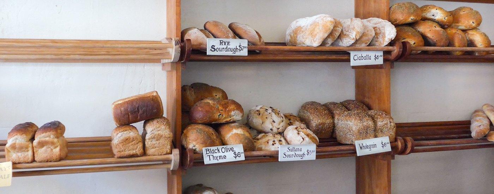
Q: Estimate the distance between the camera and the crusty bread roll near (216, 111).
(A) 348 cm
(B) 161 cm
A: B
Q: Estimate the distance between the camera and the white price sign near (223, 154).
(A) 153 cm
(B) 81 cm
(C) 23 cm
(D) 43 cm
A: A
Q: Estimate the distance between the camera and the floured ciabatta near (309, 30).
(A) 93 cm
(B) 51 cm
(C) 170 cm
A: C
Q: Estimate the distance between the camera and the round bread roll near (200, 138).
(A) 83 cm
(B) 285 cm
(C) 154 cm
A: C
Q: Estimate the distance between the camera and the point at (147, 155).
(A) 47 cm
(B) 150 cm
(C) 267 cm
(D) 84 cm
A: B
